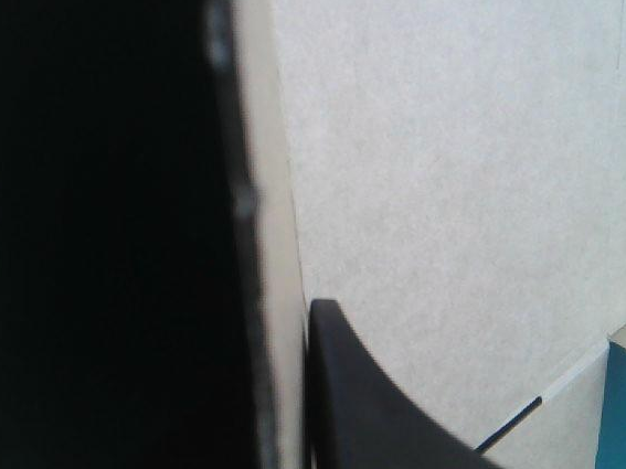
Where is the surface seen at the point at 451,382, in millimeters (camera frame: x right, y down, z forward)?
(55, 58, 224)

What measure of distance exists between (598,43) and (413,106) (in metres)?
0.12

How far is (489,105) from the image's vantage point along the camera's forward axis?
0.20 meters

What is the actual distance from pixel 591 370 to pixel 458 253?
167 mm

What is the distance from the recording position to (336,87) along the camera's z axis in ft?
0.48

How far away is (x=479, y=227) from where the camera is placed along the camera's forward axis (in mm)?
211

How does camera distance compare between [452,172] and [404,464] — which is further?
[452,172]

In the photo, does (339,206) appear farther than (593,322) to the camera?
No

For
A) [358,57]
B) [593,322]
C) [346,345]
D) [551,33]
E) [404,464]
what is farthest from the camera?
[593,322]

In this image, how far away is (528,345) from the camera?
0.26 m

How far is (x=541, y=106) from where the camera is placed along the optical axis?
0.22m

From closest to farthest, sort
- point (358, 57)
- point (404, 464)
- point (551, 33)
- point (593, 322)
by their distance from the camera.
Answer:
point (404, 464), point (358, 57), point (551, 33), point (593, 322)

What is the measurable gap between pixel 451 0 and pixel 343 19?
46 mm

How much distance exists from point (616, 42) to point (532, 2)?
0.07m

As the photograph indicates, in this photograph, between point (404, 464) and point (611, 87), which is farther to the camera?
point (611, 87)

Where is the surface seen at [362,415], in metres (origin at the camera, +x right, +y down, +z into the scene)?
(0.007, 0.024, 0.076)

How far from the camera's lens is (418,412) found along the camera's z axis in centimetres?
7.8

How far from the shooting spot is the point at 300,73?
13.9 centimetres

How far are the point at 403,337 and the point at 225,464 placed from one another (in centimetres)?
14.2

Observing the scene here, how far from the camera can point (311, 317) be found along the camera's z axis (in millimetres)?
107

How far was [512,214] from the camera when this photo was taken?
0.23 metres

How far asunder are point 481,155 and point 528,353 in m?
0.11

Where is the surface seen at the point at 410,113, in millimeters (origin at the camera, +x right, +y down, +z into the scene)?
(30, -38, 169)
